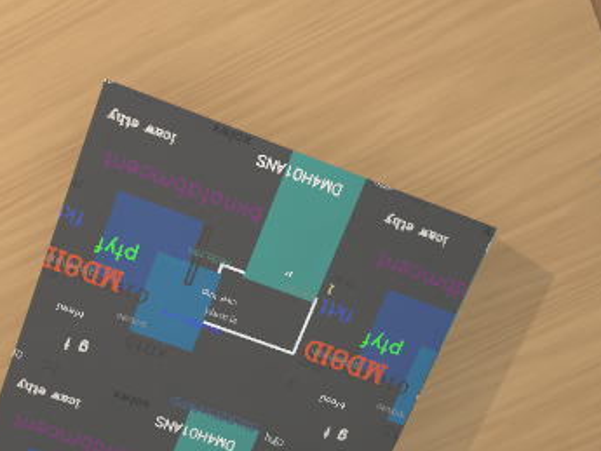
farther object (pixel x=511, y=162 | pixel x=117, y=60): pixel x=511, y=162
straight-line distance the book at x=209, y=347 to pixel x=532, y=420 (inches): 6.2
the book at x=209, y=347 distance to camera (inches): 9.3
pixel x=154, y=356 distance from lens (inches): 9.2
